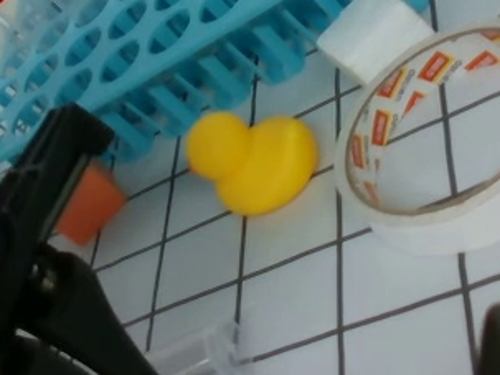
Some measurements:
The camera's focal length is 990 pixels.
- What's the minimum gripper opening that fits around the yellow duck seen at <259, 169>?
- 0.051 m
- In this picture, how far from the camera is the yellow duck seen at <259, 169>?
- 0.406 m
